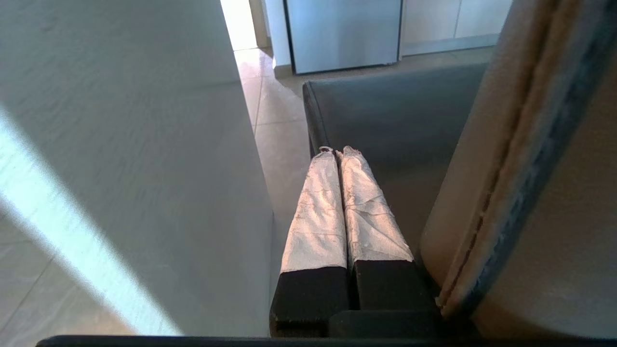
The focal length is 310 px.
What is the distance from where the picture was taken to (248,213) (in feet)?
2.330

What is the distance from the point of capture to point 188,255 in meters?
0.367

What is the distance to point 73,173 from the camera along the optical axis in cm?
20.3

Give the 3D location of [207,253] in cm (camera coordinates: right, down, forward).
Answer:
(-13.9, 10.4, 43.1)

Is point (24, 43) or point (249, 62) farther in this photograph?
point (249, 62)

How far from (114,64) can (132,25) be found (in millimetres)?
57

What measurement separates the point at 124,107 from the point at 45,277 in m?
1.048

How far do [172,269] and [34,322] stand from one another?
86.4 centimetres

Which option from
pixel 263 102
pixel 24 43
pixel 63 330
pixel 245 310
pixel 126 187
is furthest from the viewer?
pixel 263 102

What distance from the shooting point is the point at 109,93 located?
239mm

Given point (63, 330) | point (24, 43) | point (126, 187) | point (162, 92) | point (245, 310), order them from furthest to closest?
1. point (63, 330)
2. point (245, 310)
3. point (162, 92)
4. point (126, 187)
5. point (24, 43)

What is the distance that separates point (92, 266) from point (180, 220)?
118mm

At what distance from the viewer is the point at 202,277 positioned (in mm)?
406

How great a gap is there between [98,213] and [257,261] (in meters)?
0.572

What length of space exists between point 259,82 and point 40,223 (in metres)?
1.913

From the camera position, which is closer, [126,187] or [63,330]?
[126,187]

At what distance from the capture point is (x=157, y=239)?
29.8 cm

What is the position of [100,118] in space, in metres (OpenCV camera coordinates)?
(-0.152, -0.043, 0.227)

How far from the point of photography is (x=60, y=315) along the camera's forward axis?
86.5 cm

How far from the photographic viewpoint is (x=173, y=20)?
379 mm

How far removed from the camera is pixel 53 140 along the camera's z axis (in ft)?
0.613

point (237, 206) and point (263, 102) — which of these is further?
point (263, 102)

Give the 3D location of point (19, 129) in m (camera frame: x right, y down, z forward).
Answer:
(-0.159, -0.026, 0.170)
